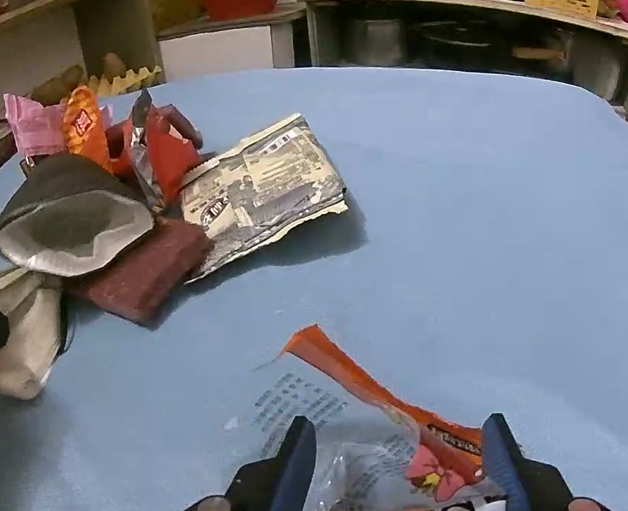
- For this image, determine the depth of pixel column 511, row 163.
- Looks like 26.9 centimeters.
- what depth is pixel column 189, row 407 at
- Looks like 15.8 centimeters.
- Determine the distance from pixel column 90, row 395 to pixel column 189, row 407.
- approx 5.3 centimeters
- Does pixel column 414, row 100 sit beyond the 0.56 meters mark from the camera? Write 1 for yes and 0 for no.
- 0
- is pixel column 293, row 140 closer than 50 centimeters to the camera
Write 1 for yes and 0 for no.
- 1
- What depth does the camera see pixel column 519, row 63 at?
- Estimated at 85.5 centimeters.
